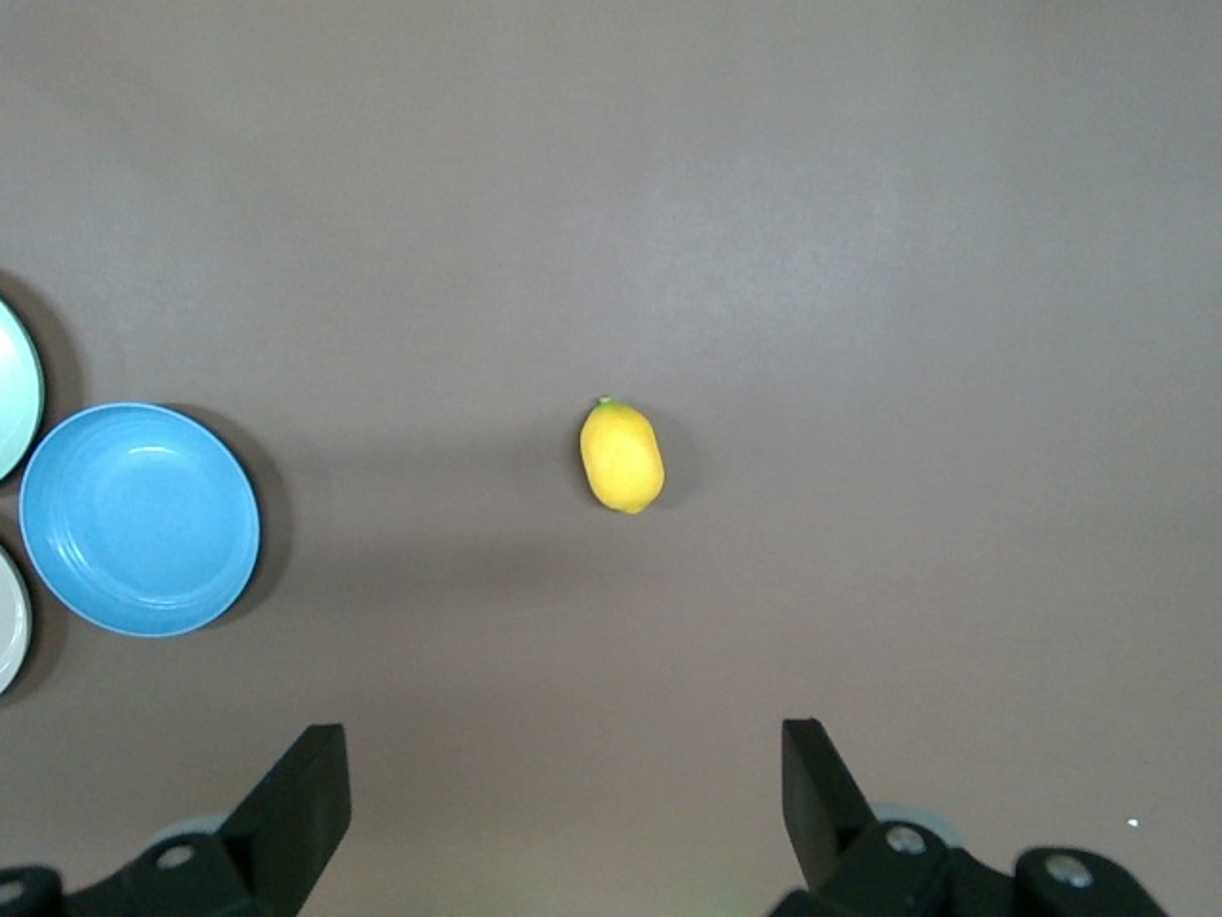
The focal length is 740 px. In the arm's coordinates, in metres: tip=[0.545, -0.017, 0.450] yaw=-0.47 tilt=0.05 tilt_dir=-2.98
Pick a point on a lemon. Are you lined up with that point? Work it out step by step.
Lemon: pixel (621, 457)
Where the gripper would land: (617, 465)
Gap right in the image ~ 0.003 m
Gap up in the image ~ 0.007 m
Image right, in the arm's axes = (cos(yaw), sin(yaw)) = (cos(-0.47), sin(-0.47)) = (0.892, -0.453)
Image up, in the arm's axes = (-sin(yaw), cos(yaw)) = (0.453, 0.892)
Move = gap right * image right + gap up * image up = 0.003 * (0.892, -0.453) + 0.007 * (0.453, 0.892) = (0.006, 0.005) m
New position = tip + move = (0.545, -0.017) + (0.006, 0.005) = (0.551, -0.012) m
Distance to move = sqrt(0.006**2 + 0.005**2) = 0.008 m
Lined up (within 0.02 m)? 0.008 < 0.02, so yes
